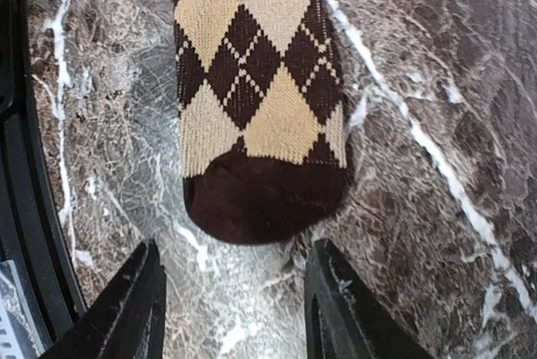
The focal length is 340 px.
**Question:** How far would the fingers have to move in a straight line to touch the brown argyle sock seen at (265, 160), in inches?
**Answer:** 2.1 inches

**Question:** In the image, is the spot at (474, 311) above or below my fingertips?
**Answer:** below

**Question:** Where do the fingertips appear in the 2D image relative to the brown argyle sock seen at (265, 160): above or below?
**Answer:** below

